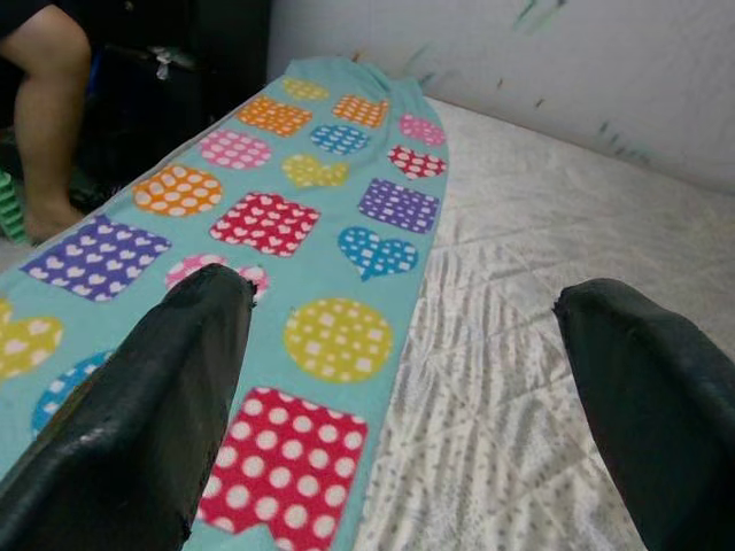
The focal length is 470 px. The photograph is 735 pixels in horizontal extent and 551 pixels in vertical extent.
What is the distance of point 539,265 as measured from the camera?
0.775 meters

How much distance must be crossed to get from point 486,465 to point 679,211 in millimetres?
889

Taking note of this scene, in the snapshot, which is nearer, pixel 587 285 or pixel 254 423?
pixel 587 285

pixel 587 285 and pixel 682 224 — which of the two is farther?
pixel 682 224

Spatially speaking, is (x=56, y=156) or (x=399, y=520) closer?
(x=399, y=520)

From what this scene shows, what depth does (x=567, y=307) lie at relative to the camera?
10.0cm

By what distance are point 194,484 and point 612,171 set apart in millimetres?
1286

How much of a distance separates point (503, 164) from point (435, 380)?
2.141 ft

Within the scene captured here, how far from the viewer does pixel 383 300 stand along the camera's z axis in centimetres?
62.9

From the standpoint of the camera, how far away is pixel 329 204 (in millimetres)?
769

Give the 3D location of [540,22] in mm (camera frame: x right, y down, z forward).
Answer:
(415, -603, 1133)

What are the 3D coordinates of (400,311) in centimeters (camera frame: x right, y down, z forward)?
(4.2, 5.4, 62.1)

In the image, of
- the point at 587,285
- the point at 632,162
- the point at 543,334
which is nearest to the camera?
the point at 587,285

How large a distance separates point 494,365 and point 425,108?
76.0 cm

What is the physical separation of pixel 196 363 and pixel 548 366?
0.606 m

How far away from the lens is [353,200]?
0.797 metres

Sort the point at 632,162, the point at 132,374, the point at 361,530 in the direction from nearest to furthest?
1. the point at 132,374
2. the point at 361,530
3. the point at 632,162

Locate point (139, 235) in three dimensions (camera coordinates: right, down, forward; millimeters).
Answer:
(-306, -47, 624)

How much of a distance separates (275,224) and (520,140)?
74.6cm

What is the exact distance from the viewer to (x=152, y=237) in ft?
2.059

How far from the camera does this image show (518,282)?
0.727 metres

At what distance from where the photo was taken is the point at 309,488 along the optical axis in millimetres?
426

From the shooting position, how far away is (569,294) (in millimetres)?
100
